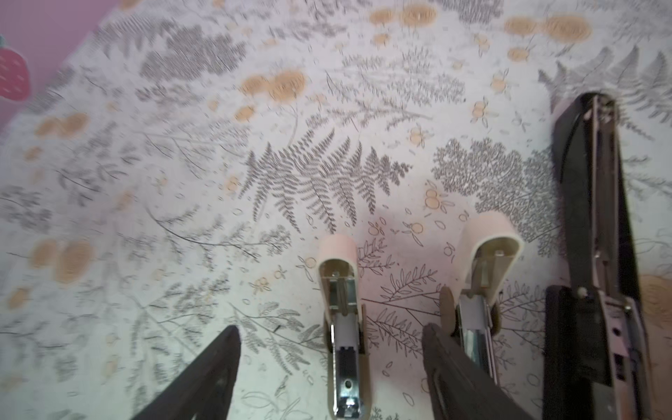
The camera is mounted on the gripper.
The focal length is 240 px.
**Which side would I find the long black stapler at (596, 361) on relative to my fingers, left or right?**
Going by the photo, right.

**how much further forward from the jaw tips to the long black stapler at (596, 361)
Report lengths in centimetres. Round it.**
About 1 centimetre along the axis.

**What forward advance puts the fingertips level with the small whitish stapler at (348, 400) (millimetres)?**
Roughly 13 millimetres ahead of the tips.

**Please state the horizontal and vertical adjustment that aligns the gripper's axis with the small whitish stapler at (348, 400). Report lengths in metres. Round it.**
Shift 0.01 metres right and 0.07 metres down.

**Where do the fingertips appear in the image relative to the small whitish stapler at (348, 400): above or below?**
The fingertips appear above the small whitish stapler at (348, 400) in the image.

